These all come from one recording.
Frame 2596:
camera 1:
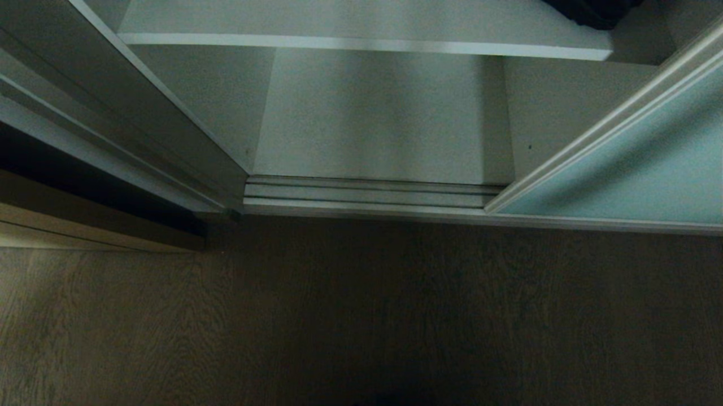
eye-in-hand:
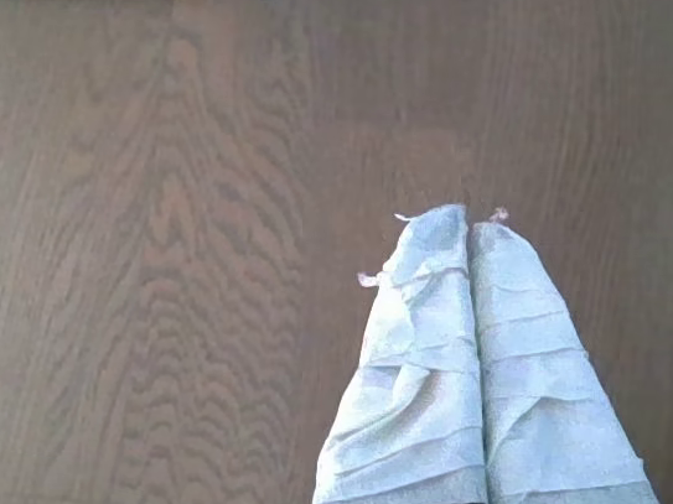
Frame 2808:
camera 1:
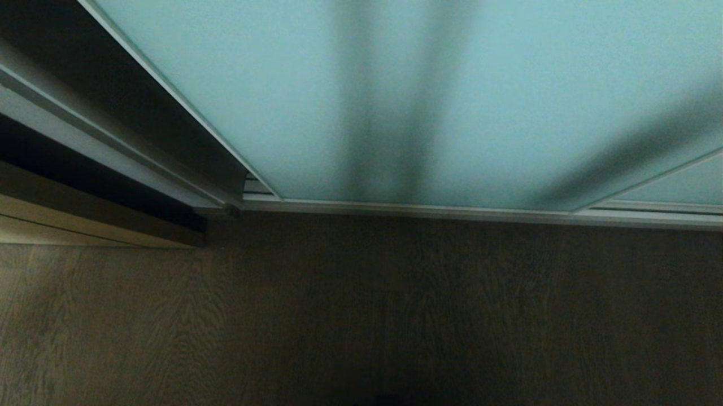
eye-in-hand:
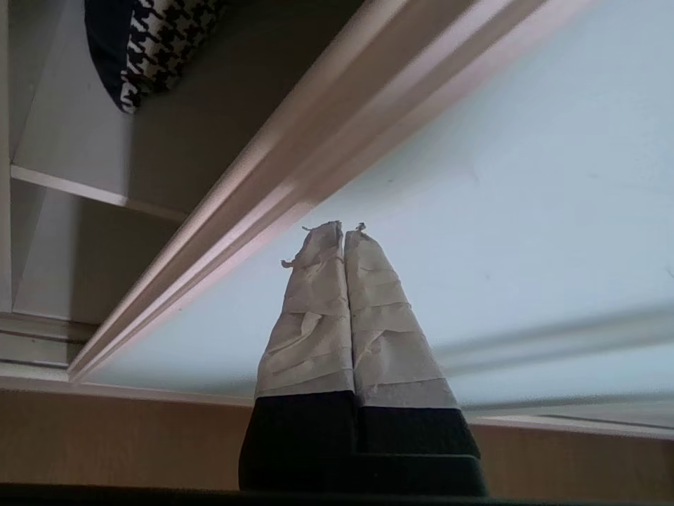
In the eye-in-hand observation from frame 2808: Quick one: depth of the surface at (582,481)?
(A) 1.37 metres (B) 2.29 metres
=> A
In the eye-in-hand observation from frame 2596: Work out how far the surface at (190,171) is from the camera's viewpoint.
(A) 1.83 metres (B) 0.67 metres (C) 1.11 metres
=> B
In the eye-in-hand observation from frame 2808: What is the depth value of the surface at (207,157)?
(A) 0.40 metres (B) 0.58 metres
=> A
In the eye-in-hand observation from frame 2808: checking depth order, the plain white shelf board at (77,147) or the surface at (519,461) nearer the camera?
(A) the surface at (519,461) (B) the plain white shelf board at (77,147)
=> B
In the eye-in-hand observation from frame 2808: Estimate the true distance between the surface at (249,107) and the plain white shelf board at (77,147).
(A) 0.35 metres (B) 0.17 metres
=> B
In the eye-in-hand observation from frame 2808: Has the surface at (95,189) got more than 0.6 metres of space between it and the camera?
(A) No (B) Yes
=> A
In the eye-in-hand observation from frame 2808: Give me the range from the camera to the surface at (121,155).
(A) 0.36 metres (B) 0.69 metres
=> A
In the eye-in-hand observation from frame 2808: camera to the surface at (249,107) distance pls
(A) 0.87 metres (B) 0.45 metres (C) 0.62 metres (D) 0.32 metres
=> B
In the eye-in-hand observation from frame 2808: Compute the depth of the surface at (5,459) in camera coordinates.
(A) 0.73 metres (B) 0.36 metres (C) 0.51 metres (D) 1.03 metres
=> A
